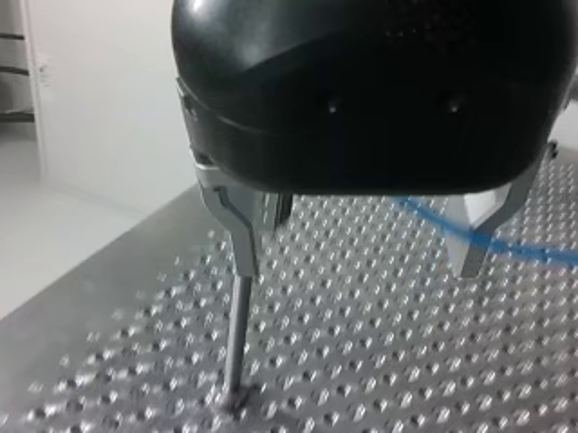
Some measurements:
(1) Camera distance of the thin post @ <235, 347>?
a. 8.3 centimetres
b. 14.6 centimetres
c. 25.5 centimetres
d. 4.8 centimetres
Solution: c
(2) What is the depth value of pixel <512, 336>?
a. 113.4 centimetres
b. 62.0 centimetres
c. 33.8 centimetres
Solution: c
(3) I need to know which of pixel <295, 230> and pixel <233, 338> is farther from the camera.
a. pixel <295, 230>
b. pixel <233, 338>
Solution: a
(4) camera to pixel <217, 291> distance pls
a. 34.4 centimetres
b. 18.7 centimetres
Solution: a
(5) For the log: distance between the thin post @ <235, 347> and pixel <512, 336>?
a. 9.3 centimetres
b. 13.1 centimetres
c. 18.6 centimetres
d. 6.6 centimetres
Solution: c
